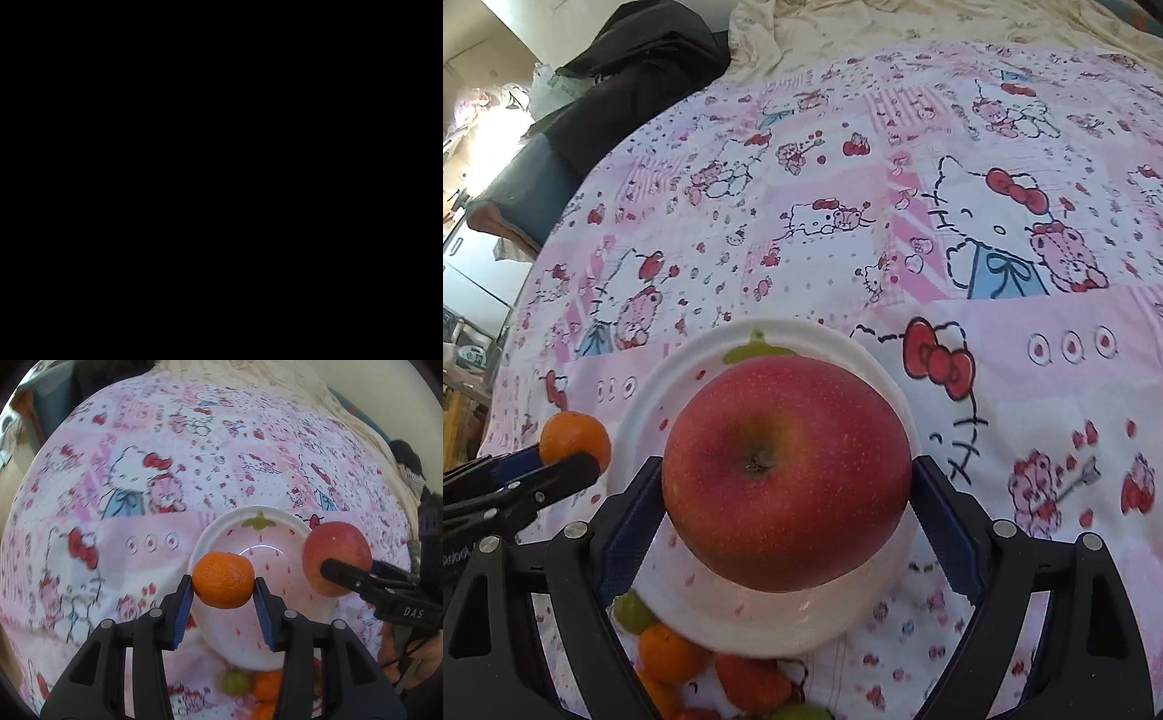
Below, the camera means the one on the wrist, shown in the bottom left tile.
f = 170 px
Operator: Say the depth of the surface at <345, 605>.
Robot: around 201 millimetres
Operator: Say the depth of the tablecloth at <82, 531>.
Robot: around 137 millimetres
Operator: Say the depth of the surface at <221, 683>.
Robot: around 128 millimetres
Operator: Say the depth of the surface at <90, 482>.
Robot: around 158 millimetres
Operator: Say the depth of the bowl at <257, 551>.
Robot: around 214 millimetres
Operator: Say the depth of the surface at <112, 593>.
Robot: around 145 millimetres
